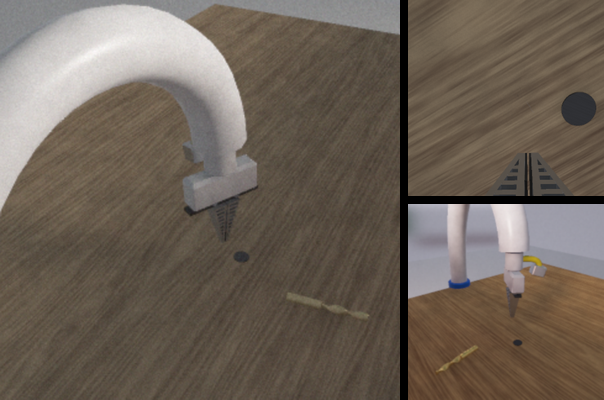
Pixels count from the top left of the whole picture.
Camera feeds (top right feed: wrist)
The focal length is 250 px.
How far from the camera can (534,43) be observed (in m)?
0.154

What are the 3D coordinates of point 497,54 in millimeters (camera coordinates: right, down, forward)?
(-5, -27, 156)

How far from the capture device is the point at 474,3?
14.9cm

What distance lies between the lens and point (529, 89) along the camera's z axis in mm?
161

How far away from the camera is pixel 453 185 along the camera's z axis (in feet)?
0.592

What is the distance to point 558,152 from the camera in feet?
0.565

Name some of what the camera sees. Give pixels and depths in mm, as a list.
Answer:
- coin [578,108]: 162 mm

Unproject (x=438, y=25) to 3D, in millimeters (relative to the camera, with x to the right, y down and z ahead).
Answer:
(-40, -43, 153)

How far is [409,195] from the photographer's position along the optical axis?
18.3 cm

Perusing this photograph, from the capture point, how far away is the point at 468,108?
165 millimetres

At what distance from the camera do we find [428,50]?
6.17 inches

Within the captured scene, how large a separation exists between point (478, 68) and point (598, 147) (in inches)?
3.89
